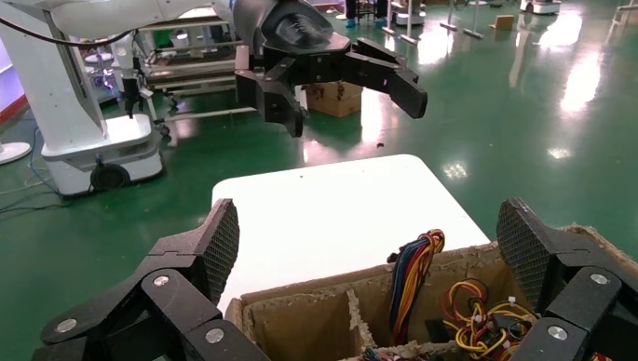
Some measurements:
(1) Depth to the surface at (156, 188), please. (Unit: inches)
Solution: 96.9 in
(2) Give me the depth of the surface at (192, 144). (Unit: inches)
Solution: 115.0 in
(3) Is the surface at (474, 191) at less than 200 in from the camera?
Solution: yes
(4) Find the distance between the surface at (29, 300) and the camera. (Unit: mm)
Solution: 1743 mm
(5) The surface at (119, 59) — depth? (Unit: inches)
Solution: 85.0 in
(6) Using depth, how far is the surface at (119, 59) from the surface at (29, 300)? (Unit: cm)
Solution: 122.2 cm
